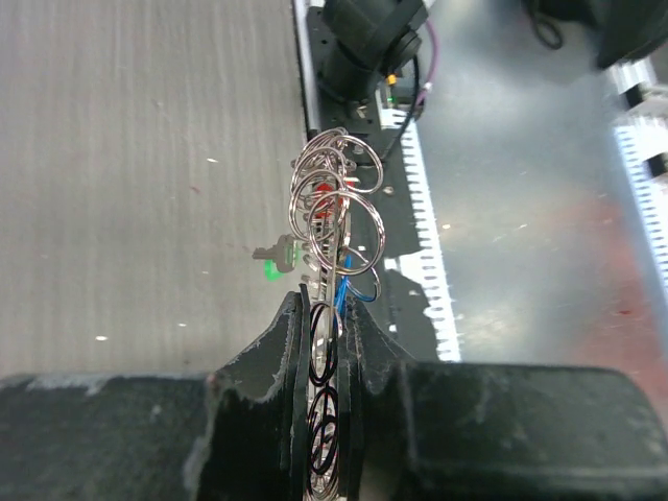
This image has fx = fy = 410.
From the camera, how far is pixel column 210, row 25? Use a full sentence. Pixel column 210, row 25 has a depth from the camera of 434 millimetres.
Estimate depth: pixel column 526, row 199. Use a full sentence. From where the picture was taken, pixel column 526, row 199 is about 505 millimetres away.
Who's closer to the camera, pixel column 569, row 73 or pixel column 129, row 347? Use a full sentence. Of pixel column 569, row 73 and pixel column 129, row 347, nearest the camera position is pixel column 129, row 347.
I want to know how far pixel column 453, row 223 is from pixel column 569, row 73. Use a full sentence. The direct distance between pixel column 453, row 223 and pixel column 569, row 73 works out to 338 millimetres.
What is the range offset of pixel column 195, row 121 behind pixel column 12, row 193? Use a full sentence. From the camera, pixel column 195, row 121 is more distant than pixel column 12, row 193 by 66 millimetres.
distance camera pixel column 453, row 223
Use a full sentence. The distance between the camera and pixel column 453, row 223 comes out to 462 millimetres.
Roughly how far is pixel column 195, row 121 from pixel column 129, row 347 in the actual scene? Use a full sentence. Pixel column 195, row 121 and pixel column 129, row 347 are 219 millimetres apart.
